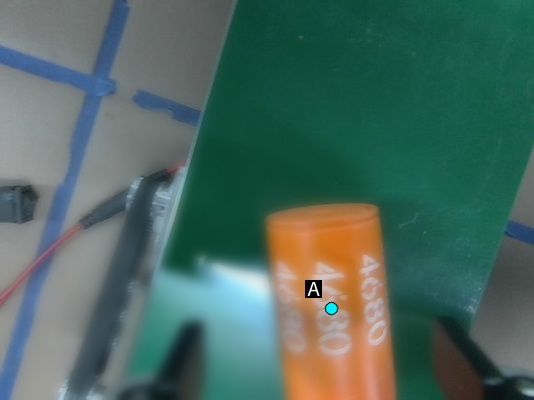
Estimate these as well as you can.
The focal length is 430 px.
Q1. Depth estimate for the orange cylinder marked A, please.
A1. Roughly 15.2 cm.

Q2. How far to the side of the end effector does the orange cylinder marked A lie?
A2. 0.5 cm to the right.

